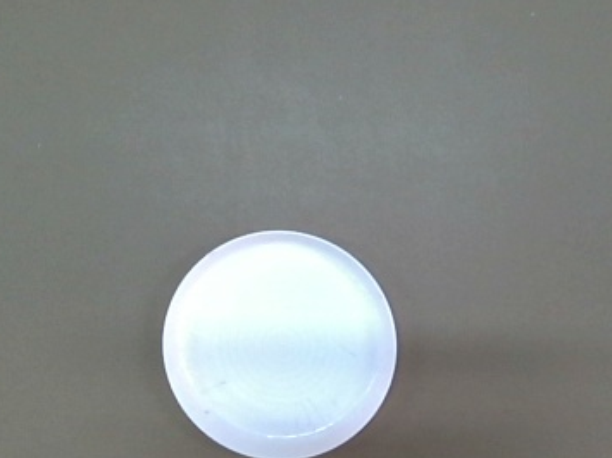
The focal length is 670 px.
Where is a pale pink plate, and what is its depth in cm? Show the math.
Position in the image: (280, 343)
Edge pixels: (162, 346), (397, 346)
Apparent size = 397 - 162 = 235 px
Real size ≈ 18.6 cm
Distance = focal length · real size / apparent size = 670 · 18.6 / 235 = 53.0 cm
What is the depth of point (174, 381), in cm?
53.5
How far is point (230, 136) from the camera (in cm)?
52.3
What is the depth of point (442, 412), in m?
0.554
